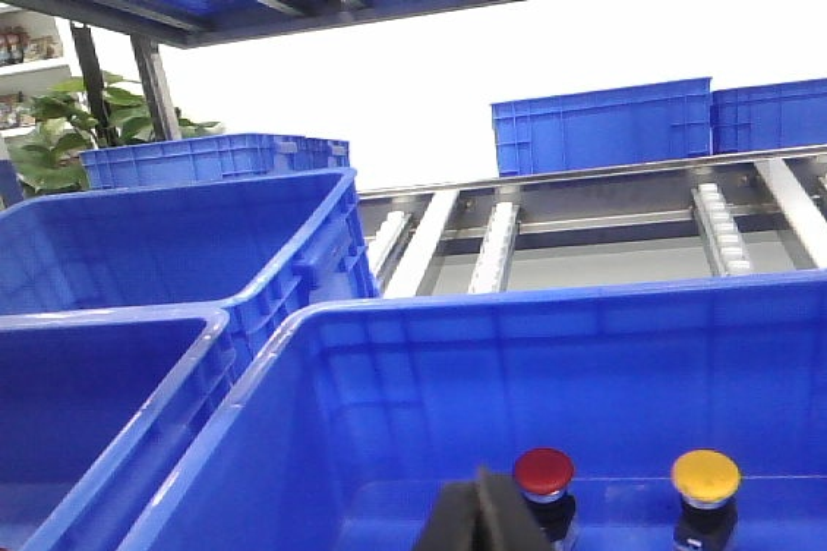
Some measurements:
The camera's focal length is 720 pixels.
Which direction, left or right as seen in the image, should the red button near [545, 469] be nudged to get it closer to the yellow button near [707, 476]?
A. left B. right
B.
Would pulling the red button near [545, 469] to the left bring it closer to the centre of the photo?
A. no B. yes
B.
Would the supply crate near [638, 123] be left of centre in a horizontally flipped copy of this image?
A. no B. yes
B.
Is the supply crate near [638, 123]'s pixel x-coordinate less than half the image width?
A. yes B. no
B.
